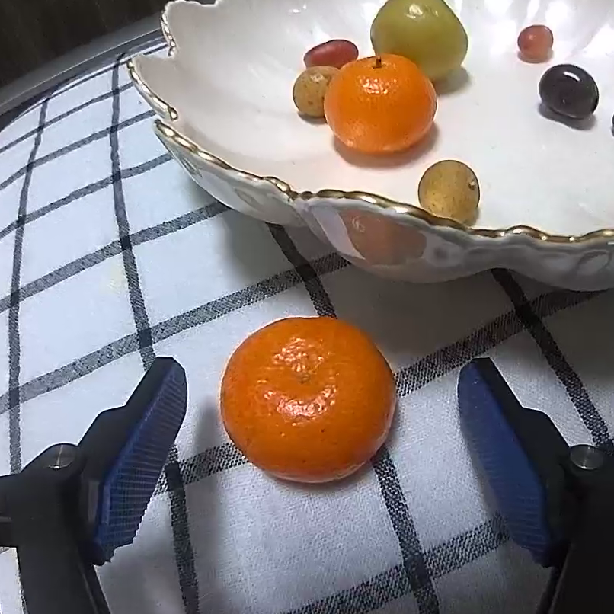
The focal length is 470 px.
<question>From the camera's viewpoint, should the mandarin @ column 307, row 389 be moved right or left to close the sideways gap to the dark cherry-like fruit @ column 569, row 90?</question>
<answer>right</answer>
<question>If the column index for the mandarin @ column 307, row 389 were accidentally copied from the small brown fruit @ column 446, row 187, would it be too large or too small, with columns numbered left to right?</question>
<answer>too large</answer>
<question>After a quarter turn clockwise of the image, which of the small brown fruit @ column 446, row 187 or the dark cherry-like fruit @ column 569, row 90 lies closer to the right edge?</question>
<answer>the dark cherry-like fruit</answer>
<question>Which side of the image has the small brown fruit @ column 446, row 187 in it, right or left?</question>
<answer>right</answer>
